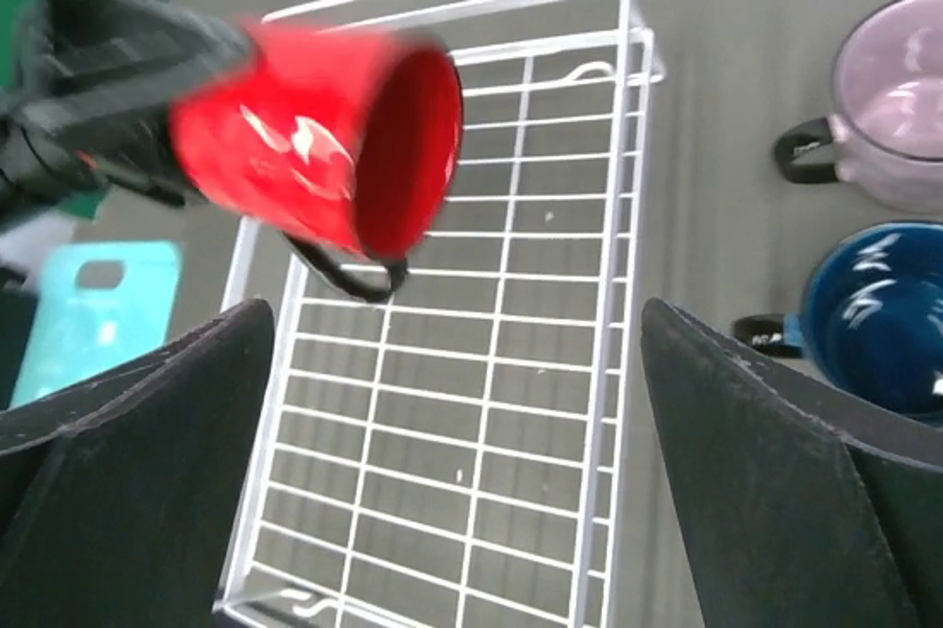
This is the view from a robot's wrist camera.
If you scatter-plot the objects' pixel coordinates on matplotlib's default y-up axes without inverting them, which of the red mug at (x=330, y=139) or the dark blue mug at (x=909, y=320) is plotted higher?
The dark blue mug.

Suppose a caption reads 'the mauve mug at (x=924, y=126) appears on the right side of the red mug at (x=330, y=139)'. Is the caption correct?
Yes.

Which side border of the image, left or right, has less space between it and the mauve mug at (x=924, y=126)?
Right.

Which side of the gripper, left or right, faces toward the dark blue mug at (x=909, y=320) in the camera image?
Right.

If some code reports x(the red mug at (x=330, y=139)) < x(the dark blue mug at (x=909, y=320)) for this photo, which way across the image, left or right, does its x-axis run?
Right.

